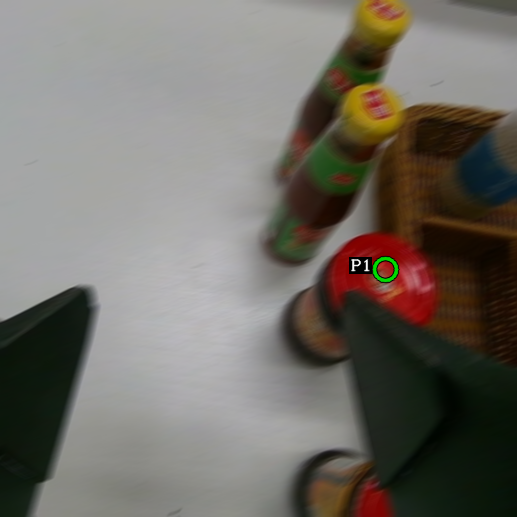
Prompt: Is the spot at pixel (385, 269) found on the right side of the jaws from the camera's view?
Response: yep

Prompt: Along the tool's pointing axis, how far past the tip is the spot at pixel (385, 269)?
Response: approximately 76 mm

